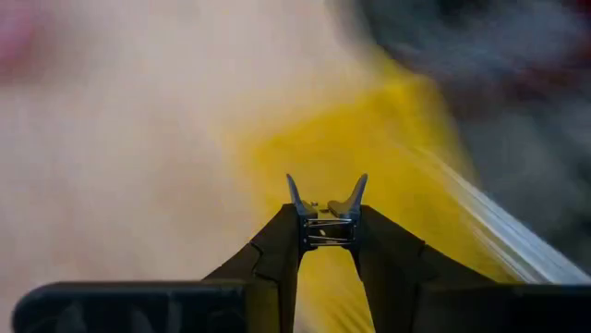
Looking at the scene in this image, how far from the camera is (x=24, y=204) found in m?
0.159

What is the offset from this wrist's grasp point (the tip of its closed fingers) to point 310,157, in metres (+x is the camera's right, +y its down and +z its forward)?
(-0.001, -0.027, 0.096)

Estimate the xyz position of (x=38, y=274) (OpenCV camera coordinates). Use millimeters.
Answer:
(-142, 57, 162)

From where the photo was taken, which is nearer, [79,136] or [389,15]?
[79,136]

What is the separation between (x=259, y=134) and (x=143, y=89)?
73 millimetres

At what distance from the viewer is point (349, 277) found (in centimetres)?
22.2

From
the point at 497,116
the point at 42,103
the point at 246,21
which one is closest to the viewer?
the point at 42,103

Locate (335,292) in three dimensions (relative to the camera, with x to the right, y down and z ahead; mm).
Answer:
(28, 91, 220)

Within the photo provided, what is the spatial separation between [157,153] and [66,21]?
85 mm

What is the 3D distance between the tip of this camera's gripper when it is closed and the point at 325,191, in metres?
0.100

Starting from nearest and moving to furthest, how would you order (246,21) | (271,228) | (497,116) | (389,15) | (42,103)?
(271,228) → (42,103) → (246,21) → (389,15) → (497,116)

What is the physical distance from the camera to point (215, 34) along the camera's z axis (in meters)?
0.185

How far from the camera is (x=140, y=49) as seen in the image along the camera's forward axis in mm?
173

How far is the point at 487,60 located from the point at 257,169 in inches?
8.41

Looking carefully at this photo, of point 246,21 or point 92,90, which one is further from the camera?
point 246,21

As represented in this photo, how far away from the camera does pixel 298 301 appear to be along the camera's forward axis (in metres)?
0.210

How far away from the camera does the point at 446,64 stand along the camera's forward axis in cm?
23.6

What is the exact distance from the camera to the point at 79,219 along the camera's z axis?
0.547 ft

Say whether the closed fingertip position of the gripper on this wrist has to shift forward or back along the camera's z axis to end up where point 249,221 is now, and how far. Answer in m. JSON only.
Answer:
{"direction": "forward", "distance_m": 0.086}

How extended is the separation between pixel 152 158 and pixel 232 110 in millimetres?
56

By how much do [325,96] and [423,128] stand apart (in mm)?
84

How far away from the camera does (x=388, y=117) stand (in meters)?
0.222

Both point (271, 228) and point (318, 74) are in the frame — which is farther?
point (318, 74)

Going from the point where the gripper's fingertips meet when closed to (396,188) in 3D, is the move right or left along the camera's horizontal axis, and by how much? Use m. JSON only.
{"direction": "right", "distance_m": 0.065}

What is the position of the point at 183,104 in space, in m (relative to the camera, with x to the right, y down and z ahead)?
(-0.070, -0.040, 0.181)

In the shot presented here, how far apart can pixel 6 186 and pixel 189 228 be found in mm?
96

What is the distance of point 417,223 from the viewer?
233 millimetres
